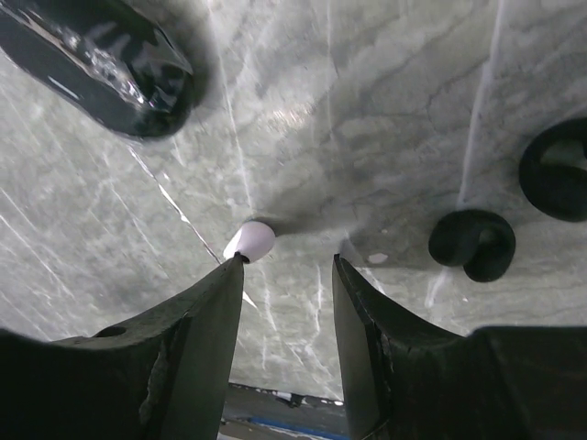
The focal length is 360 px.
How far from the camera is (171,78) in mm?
103

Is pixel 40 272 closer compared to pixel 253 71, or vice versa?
pixel 253 71

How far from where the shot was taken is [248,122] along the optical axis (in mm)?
123

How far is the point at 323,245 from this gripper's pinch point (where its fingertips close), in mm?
17

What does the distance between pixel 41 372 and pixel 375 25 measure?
9.6 cm

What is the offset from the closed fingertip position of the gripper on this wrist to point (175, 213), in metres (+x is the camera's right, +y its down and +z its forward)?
(-0.054, -0.021, 0.024)

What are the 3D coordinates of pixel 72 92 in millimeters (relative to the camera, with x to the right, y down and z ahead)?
(-69, -38, 108)

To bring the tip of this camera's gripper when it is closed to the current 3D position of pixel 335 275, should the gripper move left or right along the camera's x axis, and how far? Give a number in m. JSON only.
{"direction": "right", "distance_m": 0.018}

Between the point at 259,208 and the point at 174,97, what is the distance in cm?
5.8

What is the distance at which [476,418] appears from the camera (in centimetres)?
3.5

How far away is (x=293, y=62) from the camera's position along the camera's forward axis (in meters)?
0.10

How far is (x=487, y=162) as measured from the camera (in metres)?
0.10

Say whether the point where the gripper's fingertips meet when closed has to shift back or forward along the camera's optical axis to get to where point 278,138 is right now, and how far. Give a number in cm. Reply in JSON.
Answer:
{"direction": "back", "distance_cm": 2.6}

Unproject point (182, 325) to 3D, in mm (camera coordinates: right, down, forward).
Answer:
(-25, 23, 78)

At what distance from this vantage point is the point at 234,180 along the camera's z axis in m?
0.14

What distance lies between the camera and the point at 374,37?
0.302ft

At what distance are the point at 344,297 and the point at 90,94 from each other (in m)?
0.10

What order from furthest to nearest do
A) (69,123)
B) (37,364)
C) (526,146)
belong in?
(69,123), (526,146), (37,364)

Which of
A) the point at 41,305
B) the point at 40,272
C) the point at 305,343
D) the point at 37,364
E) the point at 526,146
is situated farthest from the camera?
the point at 41,305

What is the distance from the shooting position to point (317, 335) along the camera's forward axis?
0.661 feet

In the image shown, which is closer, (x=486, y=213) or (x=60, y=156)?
(x=486, y=213)

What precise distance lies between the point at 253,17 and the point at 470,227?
0.09 metres

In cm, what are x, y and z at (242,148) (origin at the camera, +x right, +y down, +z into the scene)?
(-2.1, -2.6, 13.2)

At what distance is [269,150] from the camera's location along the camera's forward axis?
128mm

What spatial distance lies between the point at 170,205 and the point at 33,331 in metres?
0.41

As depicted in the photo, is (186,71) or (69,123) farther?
(69,123)

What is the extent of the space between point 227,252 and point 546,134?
0.13 metres
